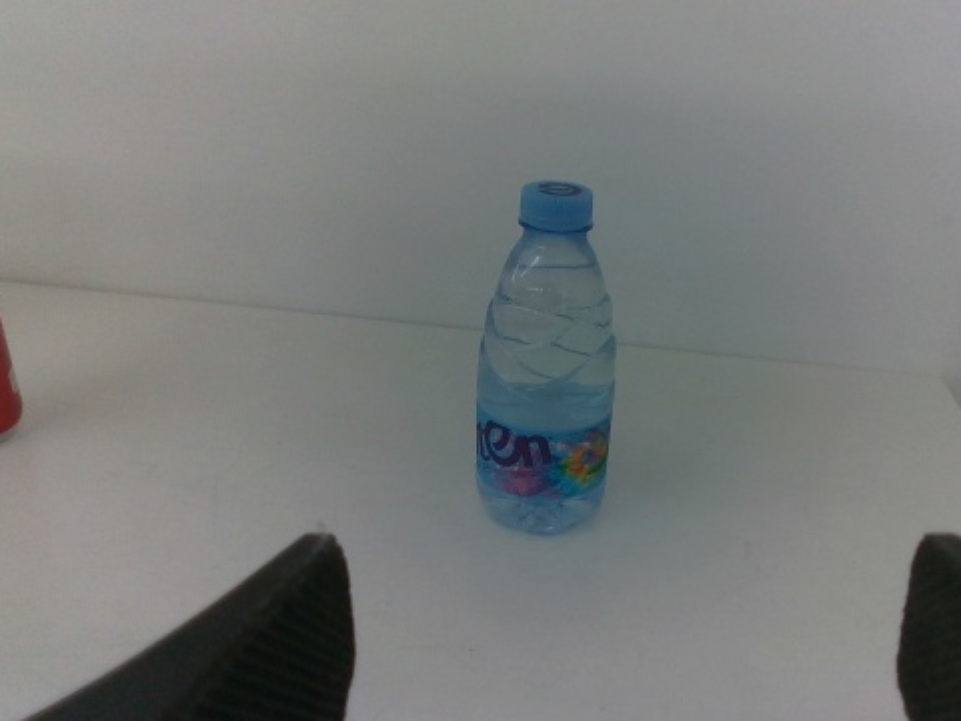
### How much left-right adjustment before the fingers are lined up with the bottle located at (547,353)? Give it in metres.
0.022 m to the left

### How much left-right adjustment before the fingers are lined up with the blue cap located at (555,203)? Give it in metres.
0.018 m to the left

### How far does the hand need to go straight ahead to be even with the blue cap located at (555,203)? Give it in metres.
0.279 m

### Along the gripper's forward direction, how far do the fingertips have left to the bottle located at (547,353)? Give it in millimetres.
275 mm

